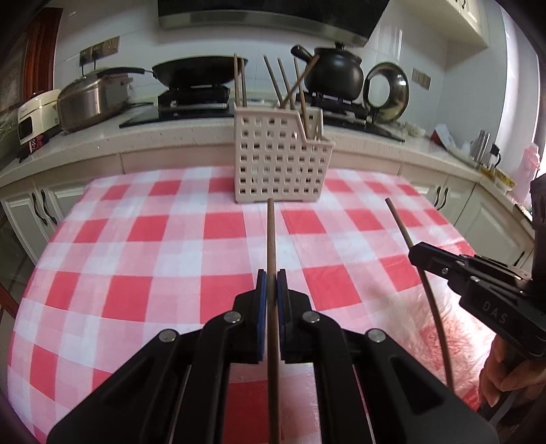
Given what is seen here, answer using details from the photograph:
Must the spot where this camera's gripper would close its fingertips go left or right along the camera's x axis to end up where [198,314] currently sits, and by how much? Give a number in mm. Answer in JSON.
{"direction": "left", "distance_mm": 70}

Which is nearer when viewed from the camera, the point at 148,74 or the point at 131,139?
the point at 131,139

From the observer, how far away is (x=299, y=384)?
0.444 ft

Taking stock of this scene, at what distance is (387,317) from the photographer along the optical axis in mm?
188

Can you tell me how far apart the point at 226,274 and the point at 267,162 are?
0.163m

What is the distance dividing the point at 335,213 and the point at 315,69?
1.708ft

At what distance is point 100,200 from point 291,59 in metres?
0.925

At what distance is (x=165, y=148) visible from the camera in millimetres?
375

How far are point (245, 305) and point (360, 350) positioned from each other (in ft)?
0.169

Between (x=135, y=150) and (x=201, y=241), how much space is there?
0.295 meters

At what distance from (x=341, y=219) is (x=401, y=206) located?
175 millimetres

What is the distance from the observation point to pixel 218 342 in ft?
0.202

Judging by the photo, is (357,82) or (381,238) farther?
(357,82)

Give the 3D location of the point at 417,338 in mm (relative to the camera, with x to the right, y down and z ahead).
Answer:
(159, 124, 165)

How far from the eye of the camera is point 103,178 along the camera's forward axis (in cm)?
36.4

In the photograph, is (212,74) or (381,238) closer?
(381,238)

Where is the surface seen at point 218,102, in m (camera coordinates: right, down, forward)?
(-0.154, -0.352, 0.523)

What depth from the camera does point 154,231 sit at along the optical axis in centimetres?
25.7

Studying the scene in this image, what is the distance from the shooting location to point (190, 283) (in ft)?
0.671

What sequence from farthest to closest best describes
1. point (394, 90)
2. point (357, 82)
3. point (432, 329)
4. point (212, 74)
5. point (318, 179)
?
point (394, 90), point (357, 82), point (212, 74), point (318, 179), point (432, 329)

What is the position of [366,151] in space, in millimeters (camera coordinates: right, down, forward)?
(225, -175, 446)

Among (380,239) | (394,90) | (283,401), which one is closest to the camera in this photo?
(283,401)

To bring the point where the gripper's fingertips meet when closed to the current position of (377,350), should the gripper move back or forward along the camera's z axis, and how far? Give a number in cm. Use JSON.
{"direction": "back", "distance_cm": 7.5}

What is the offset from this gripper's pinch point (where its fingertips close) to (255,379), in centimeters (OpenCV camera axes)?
(-1.4, 9.0, 0.6)

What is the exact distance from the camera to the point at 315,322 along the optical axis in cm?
7.3

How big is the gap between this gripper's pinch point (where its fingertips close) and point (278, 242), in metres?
0.138

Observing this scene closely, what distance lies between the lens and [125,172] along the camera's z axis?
39.3 cm
